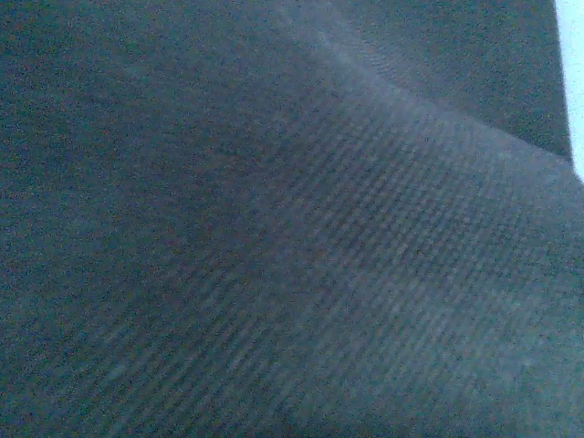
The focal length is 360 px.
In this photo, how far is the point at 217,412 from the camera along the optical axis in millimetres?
51
